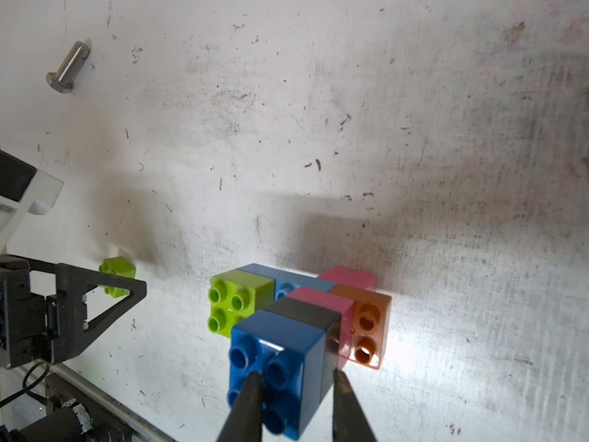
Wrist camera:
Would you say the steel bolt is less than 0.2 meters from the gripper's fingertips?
no
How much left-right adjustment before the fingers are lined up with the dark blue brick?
0.006 meters to the left
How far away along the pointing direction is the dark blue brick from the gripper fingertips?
about 0.007 meters
